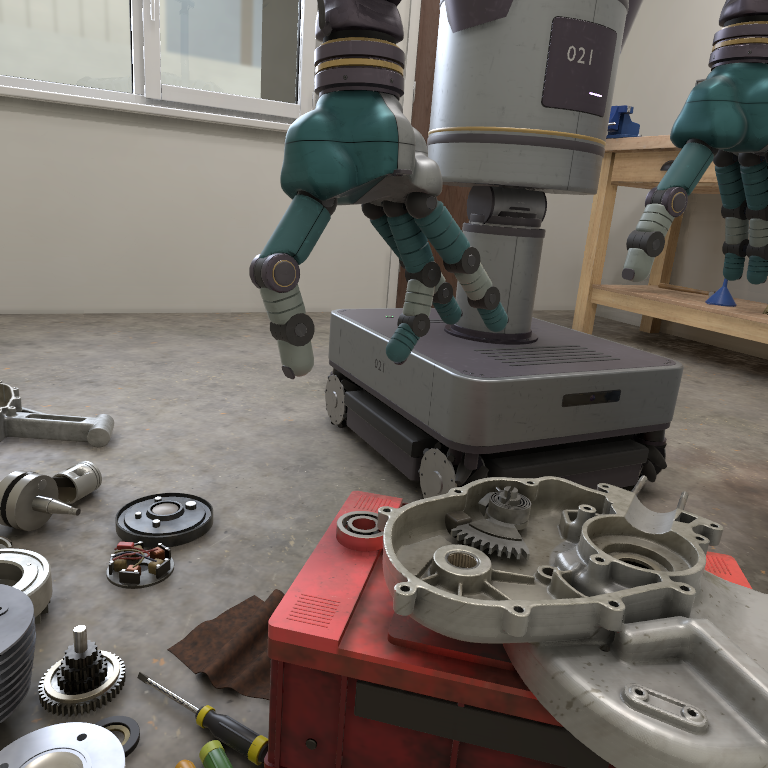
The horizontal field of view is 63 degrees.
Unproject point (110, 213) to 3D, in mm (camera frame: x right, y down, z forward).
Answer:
(-1109, -691, 2541)

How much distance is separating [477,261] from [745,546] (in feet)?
2.726

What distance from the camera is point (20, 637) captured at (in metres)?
0.591

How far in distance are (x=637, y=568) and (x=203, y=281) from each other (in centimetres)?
256.6

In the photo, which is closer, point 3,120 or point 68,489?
point 68,489

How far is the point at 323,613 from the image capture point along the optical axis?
0.530 meters

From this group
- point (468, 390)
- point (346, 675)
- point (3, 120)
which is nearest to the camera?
point (346, 675)

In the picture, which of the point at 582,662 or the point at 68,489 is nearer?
the point at 582,662

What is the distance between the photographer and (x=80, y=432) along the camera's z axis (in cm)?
132.3

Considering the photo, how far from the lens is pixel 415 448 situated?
117.5 centimetres

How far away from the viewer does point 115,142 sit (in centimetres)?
247.8

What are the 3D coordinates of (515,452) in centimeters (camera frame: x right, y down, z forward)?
(23.8, 12.4, 113.6)

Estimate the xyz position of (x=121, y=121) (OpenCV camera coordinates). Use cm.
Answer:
(-103.3, -103.3, 246.7)

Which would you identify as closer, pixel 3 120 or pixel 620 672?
pixel 620 672

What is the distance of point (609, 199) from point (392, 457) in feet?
6.956

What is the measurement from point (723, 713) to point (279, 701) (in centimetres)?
33.6

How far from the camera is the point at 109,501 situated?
109.5cm

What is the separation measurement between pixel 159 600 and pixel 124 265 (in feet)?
6.864

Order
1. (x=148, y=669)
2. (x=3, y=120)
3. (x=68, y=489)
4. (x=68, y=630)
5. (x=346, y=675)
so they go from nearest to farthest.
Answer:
(x=346, y=675)
(x=148, y=669)
(x=68, y=630)
(x=68, y=489)
(x=3, y=120)

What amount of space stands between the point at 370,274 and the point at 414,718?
2.761m

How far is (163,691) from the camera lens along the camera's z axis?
0.679 meters

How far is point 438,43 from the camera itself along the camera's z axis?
120.0 cm

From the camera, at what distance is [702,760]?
1.236 ft
